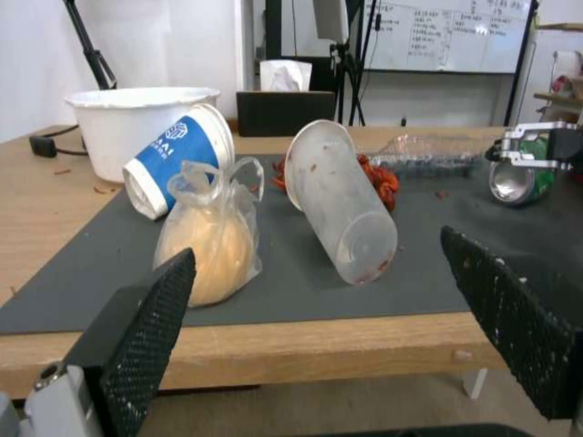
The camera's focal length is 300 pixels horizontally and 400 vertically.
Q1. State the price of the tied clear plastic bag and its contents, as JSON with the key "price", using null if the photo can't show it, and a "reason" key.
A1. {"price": null, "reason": "The photo can't show what it cost."}

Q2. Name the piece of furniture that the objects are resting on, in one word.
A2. Table

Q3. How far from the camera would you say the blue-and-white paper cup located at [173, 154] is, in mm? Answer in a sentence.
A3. The camera sees the blue-and-white paper cup located at [173, 154] at a depth of 357 mm.

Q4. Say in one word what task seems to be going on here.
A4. Cleanup

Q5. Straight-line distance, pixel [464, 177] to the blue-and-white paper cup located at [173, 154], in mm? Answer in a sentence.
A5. In the real scene, pixel [464, 177] and the blue-and-white paper cup located at [173, 154] are separated by 454 mm, point to point.

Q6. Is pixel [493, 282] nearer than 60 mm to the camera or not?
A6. no

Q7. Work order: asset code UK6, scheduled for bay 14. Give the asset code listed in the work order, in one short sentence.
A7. The asset code is UK6.

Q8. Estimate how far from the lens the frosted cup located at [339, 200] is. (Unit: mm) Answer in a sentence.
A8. The distance between the camera and the frosted cup located at [339, 200] comes out to 255 mm.

